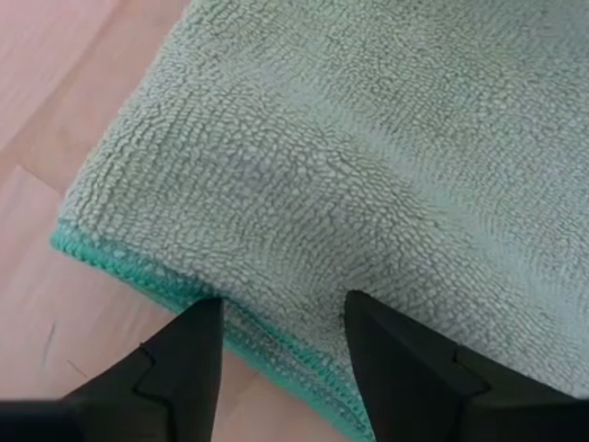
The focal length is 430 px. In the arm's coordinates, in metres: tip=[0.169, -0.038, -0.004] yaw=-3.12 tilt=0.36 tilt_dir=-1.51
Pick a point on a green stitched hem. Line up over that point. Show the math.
Green stitched hem: at (175, 293)
Where the gripper would land: (286, 313)
Offset right in the image: about -0.028 m
Offset up in the image: about 0.006 m
Image right, in the arm's axes = (cos(yaw), sin(yaw)) = (cos(-3.12), sin(-3.12)) = (-1.000, -0.022)
Image up, in the arm's axes = (-sin(yaw), cos(yaw)) = (0.022, -1.000)
Move = offset right * image right + offset up * image up = -0.028 * (-1.000, -0.022) + 0.006 * (0.022, -1.000) = (0.028, -0.005) m
New position = tip + move = (0.169, -0.038) + (0.028, -0.005) = (0.197, -0.043) m
Length of the move = sqrt(0.028^2 + (-0.005)^2) = 0.028 m
Lined up before moving (within 0.02 m)? 0.028 >= 0.02, so no
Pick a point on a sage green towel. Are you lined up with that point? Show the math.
Sage green towel: at (396, 150)
Where the gripper would land: (286, 313)
Offset right in the image: about 0.031 m
Offset up in the image: about 0.043 m
Image right, in the arm's axes = (cos(yaw), sin(yaw)) = (cos(-3.12), sin(-3.12)) = (-1.000, -0.022)
Image up, in the arm's axes = (-sin(yaw), cos(yaw)) = (0.022, -1.000)
Move = offset right * image right + offset up * image up = 0.031 * (-1.000, -0.022) + 0.043 * (0.022, -1.000) = (-0.030, -0.044) m
New position = tip + move = (0.169, -0.038) + (-0.030, -0.044) = (0.139, -0.082) m
Length of the move = sqrt((-0.030)^2 + (-0.044)^2) = 0.053 m
Lined up (within 0.02 m)? 0.053 >= 0.02, so no
